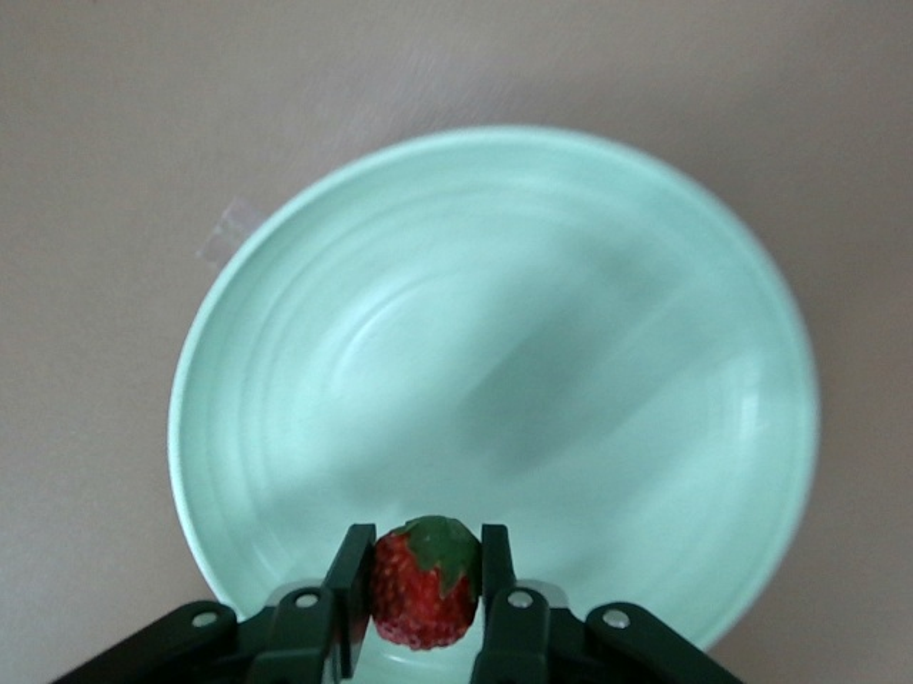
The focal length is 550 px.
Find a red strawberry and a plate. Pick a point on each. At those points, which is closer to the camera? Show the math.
Red strawberry: at (422, 592), depth ≈ 12.9 cm
Plate: at (500, 342), depth ≈ 18.2 cm
Comparison: 12.9 < 18.2
Answer: red strawberry
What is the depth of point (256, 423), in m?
0.179
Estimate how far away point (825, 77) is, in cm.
17.4
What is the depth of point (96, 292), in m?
0.179
